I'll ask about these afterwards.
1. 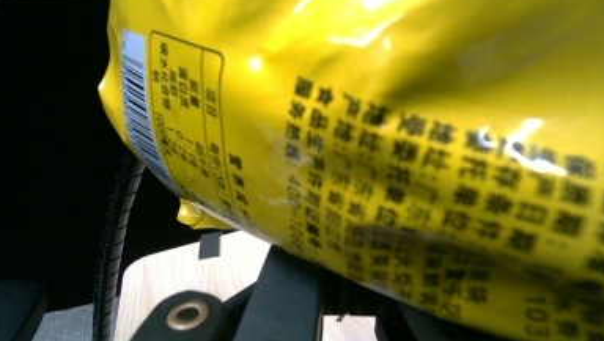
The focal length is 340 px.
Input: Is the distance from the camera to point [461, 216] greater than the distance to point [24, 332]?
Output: no
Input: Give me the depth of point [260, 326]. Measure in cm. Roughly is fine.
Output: 6cm
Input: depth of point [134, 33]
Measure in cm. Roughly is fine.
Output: 7cm
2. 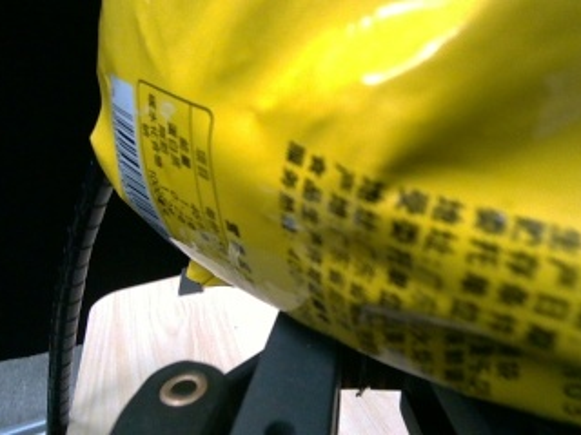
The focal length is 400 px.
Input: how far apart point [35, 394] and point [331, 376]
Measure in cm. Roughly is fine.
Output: 136cm
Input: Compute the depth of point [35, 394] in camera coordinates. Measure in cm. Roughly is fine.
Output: 112cm
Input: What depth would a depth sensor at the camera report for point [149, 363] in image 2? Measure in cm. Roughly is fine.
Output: 28cm
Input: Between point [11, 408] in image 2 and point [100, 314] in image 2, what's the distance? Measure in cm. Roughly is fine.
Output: 104cm
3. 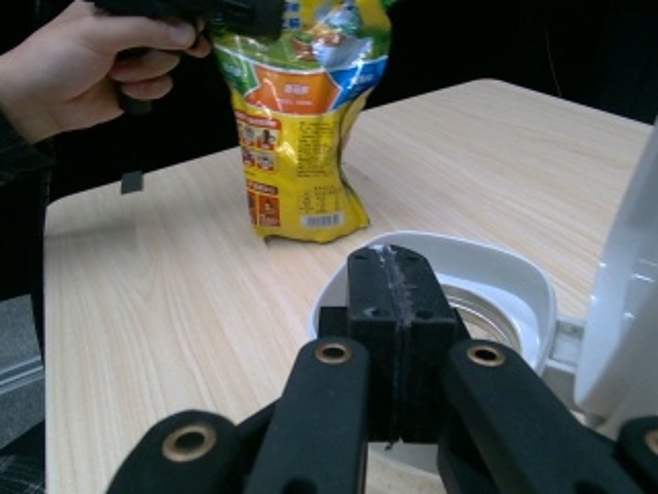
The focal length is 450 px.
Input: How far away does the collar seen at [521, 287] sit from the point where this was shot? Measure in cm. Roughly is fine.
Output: 16cm
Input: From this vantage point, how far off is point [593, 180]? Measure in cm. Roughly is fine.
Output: 39cm
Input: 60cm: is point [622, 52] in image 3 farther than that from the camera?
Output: yes
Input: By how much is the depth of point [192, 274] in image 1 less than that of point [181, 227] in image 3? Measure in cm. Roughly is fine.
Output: 7cm
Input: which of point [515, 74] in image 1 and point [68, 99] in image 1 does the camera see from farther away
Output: point [68, 99] in image 1
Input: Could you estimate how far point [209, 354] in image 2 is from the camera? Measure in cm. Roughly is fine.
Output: 28cm
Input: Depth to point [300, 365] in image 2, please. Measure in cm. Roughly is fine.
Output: 7cm
